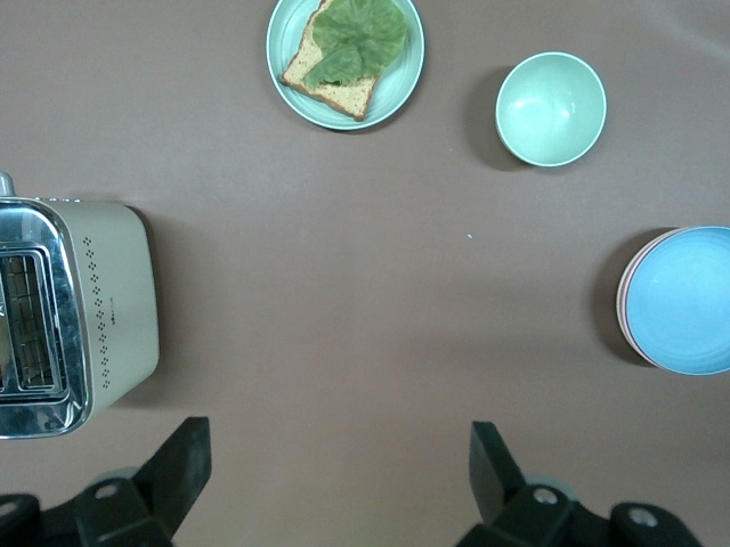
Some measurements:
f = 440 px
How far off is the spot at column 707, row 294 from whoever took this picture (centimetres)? 59.8 centimetres
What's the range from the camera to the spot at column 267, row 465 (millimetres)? 651 millimetres
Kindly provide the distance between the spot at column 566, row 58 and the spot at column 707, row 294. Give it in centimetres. 37.1 centimetres
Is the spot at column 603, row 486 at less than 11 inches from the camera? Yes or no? no
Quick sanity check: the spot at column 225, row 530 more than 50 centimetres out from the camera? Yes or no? yes
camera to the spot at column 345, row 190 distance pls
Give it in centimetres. 59.7 centimetres
